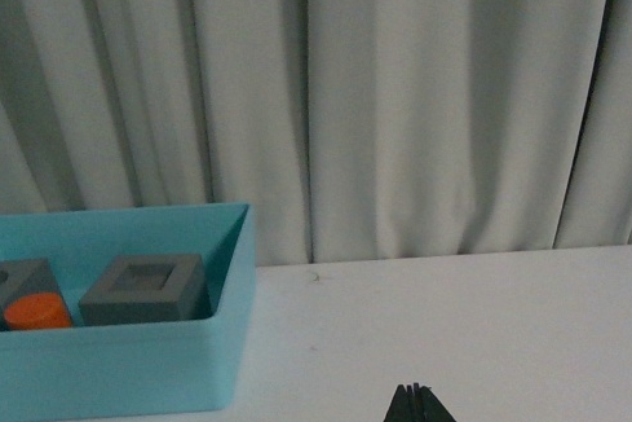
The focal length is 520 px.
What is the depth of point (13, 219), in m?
0.585
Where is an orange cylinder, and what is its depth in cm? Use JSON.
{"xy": [42, 311], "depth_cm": 44.9}
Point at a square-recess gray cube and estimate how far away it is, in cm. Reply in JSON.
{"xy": [141, 288], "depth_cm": 48.7}
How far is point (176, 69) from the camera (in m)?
0.528
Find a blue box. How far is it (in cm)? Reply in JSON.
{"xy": [176, 379], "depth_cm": 42.9}
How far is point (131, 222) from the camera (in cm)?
59.5
